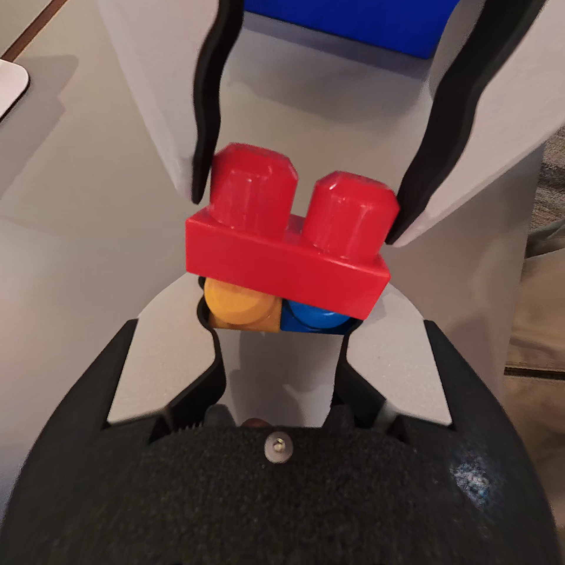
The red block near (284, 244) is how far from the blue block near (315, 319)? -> ~3.0 centimetres
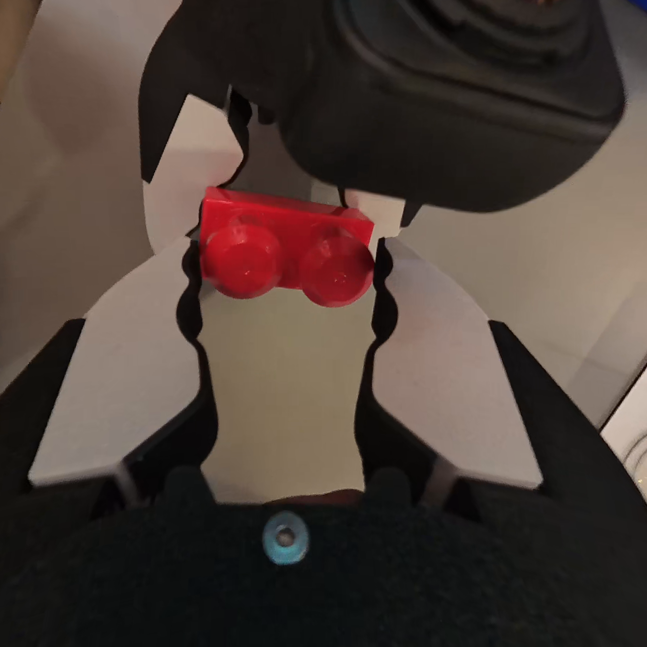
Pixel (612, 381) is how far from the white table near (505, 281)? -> ~16.1 centimetres
